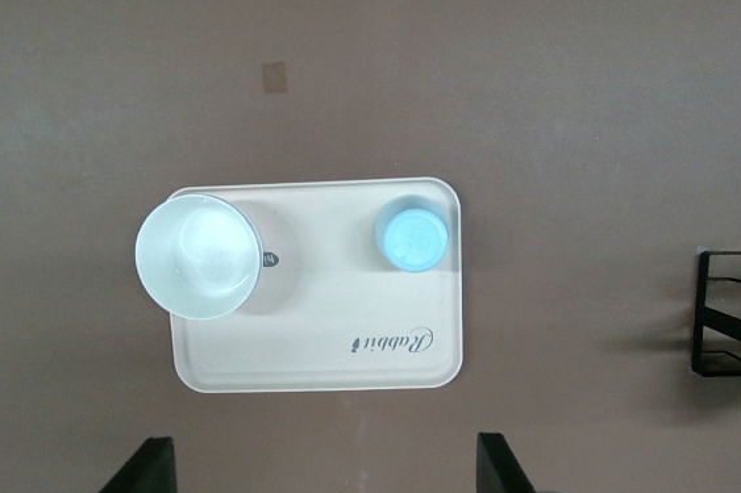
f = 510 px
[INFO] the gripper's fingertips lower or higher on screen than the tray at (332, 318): lower
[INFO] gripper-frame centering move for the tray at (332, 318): 0.021 metres to the left; 0.042 metres down
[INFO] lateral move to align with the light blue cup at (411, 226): 0.053 metres to the right
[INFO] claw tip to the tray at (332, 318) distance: 0.379 metres
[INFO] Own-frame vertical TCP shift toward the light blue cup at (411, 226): up
